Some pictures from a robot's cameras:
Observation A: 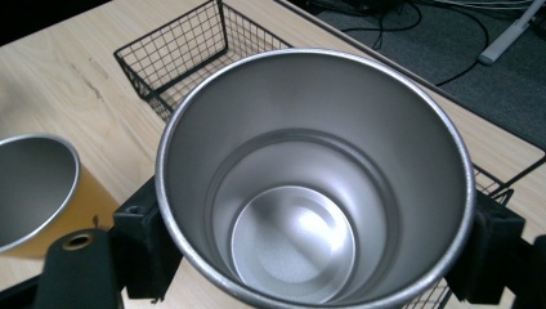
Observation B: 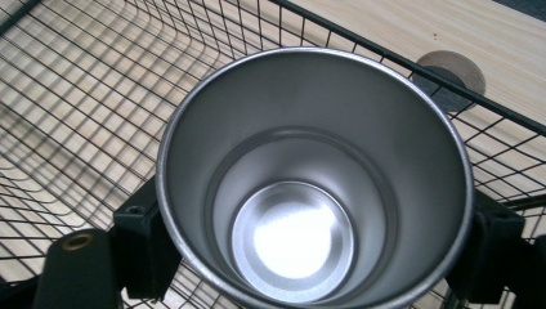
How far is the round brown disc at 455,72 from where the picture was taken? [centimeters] 19.5 centimetres.
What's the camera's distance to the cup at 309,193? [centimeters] 12.5 centimetres.
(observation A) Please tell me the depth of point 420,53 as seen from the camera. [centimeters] 139.7 centimetres.
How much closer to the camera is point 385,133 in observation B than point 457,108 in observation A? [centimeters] 26.8 centimetres.
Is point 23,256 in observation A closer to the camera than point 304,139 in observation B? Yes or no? No.
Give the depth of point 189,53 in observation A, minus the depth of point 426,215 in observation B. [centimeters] 33.4 centimetres.
